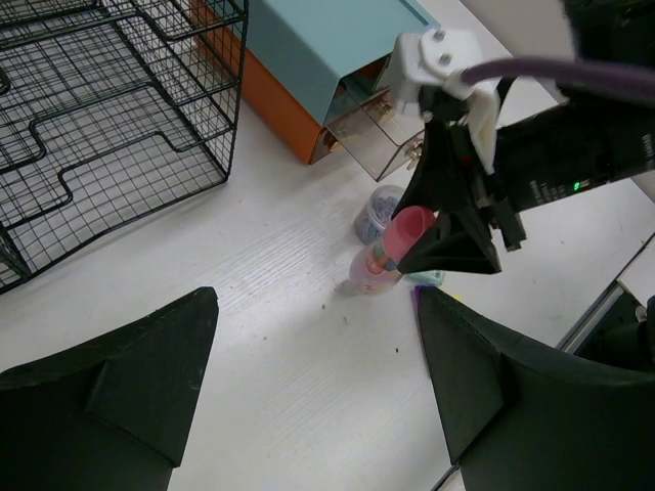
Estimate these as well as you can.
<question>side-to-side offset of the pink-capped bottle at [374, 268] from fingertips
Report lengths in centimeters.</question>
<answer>right by 4.7 cm</answer>
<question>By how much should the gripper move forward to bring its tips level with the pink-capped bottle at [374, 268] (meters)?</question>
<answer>0.139 m</answer>
